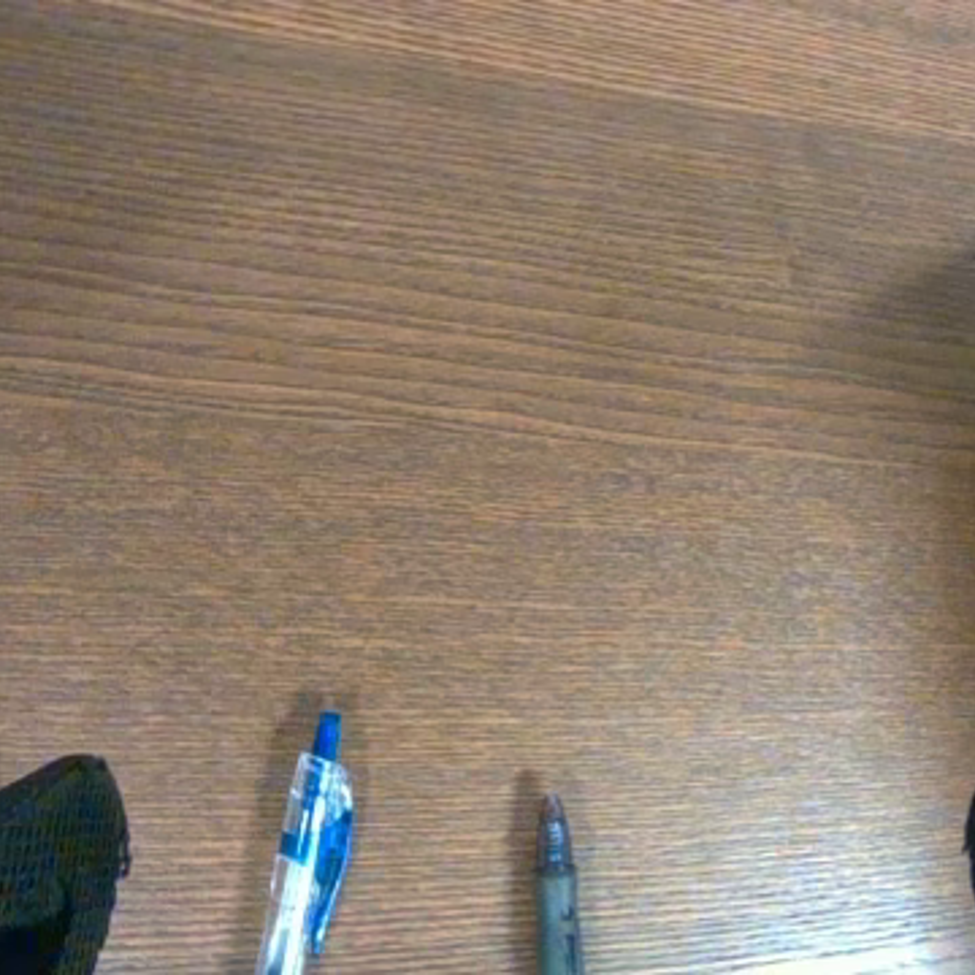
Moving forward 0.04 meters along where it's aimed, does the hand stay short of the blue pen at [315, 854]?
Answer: Yes
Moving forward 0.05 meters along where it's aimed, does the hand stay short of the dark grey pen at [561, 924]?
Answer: Yes
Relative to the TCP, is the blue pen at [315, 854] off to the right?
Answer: No
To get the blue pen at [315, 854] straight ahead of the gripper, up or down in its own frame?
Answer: Down
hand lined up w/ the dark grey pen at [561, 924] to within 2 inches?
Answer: No
